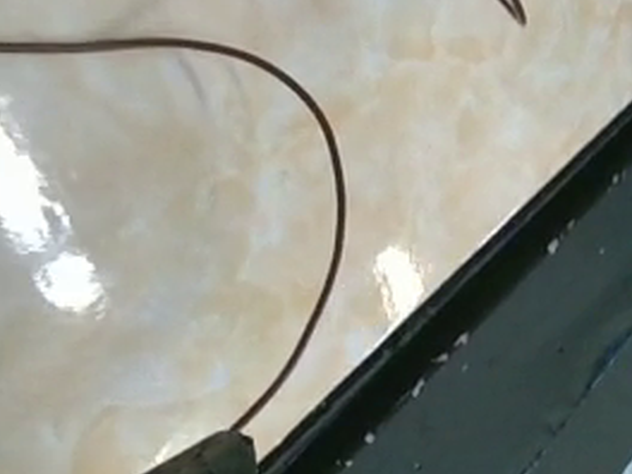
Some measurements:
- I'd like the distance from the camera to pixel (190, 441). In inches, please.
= 8.7
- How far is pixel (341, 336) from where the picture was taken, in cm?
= 25.0
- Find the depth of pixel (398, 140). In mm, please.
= 257
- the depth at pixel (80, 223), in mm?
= 197
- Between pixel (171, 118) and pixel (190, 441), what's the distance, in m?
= 0.073
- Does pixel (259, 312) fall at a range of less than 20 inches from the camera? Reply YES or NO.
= YES
